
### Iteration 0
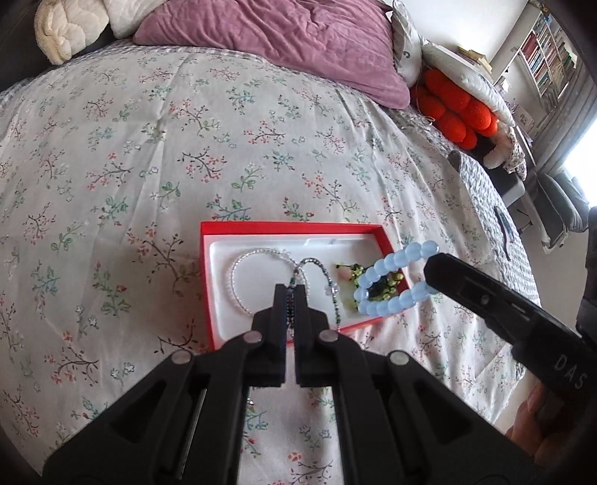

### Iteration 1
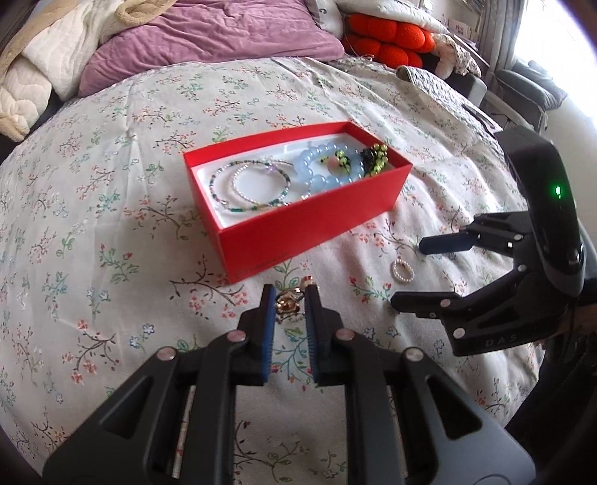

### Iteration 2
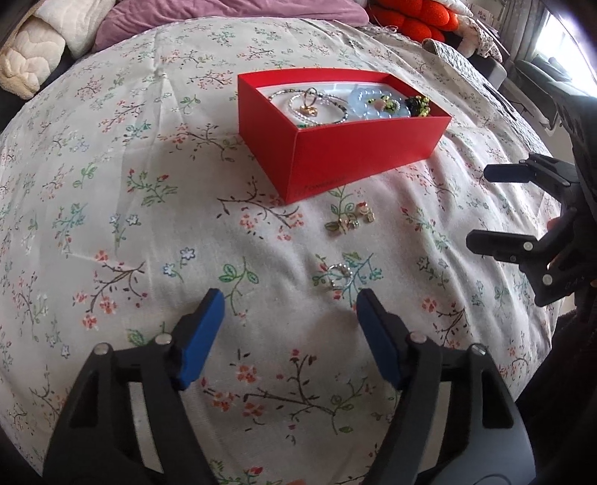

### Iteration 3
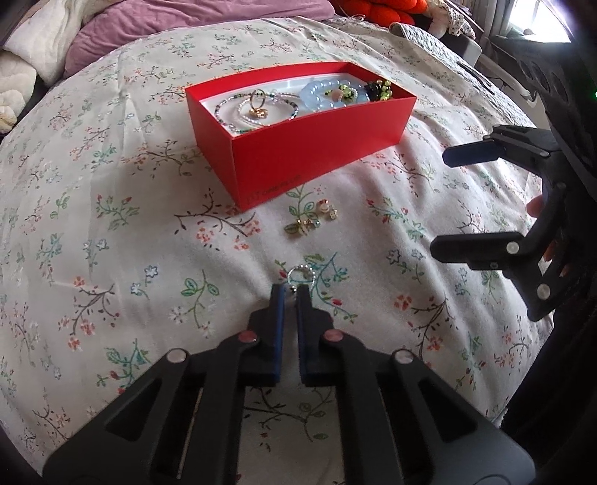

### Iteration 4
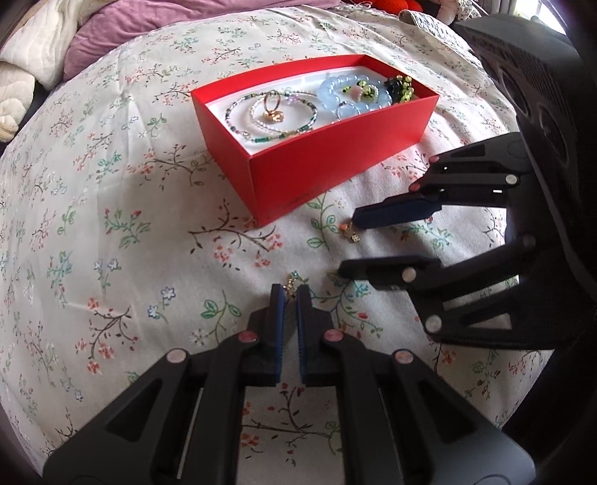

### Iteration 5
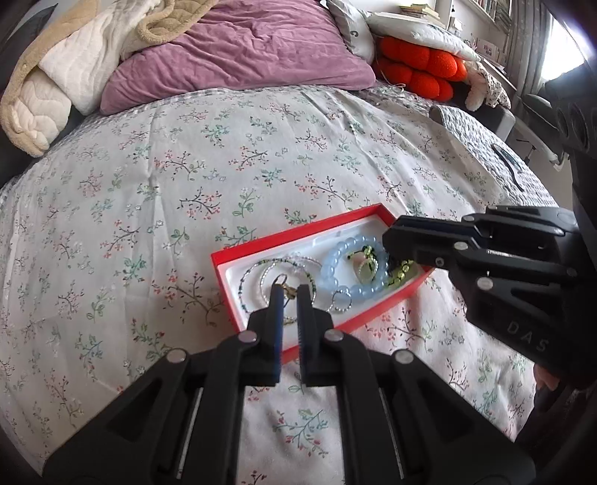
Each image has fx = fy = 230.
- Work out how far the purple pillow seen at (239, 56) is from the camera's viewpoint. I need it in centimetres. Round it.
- 46 cm.
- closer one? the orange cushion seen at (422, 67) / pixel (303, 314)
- Pixel (303, 314).
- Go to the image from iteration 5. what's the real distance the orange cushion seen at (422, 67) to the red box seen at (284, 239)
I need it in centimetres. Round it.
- 88 cm.
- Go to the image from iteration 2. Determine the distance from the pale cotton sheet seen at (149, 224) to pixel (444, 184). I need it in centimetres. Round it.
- 26 cm.
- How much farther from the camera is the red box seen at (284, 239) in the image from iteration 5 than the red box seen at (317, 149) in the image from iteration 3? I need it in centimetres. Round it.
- 6 cm.
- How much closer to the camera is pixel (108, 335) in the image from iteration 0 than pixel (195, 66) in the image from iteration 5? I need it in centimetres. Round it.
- 30 cm.
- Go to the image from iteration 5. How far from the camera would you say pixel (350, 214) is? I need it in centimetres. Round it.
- 22 cm.
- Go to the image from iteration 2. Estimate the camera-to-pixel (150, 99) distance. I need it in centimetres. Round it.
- 20 cm.
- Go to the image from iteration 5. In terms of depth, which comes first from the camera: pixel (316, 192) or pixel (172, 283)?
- Pixel (172, 283).
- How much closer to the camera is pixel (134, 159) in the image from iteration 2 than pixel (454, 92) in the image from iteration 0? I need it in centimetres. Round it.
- 39 cm.
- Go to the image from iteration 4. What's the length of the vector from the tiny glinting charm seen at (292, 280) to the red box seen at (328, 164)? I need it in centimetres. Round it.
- 7 cm.
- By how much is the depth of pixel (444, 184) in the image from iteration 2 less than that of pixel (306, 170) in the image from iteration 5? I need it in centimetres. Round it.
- 13 cm.
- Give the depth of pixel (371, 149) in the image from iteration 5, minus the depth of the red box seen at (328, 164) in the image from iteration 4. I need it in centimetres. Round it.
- 25 cm.
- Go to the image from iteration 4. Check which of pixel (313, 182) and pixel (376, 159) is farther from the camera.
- Pixel (376, 159).
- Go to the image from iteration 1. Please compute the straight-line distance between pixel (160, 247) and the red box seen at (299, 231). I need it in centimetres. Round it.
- 11 cm.
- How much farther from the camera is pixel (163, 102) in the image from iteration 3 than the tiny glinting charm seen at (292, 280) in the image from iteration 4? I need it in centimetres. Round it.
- 8 cm.
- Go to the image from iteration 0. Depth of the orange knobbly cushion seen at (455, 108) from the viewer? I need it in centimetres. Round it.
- 59 cm.
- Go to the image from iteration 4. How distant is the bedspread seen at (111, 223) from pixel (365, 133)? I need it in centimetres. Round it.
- 19 cm.
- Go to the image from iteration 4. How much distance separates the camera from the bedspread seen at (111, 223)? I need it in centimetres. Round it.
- 14 cm.
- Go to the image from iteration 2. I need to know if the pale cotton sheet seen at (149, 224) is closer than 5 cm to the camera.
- No.
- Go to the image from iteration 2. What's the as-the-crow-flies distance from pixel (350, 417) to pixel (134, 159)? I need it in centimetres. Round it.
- 24 cm.
